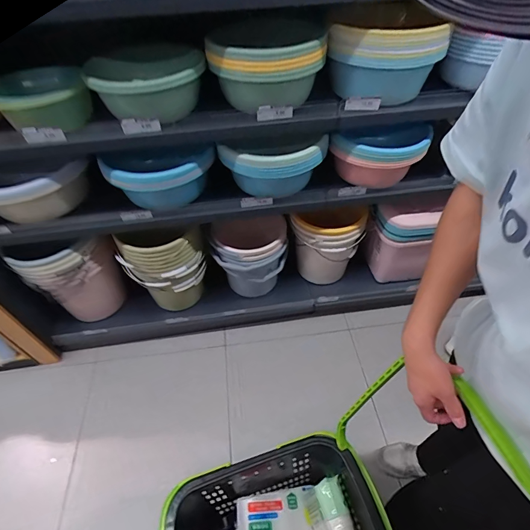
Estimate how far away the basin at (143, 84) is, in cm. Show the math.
Endpoints: (82, 68), (205, 68)
Actual size ≈ 36.4 cm
Size in pixels = 205 - 82 = 123 px
Focal length ≈ 340 px
Depth = focal length * actual size / size in pixels = 340 * 36.4 / 123 = 100.6 cm
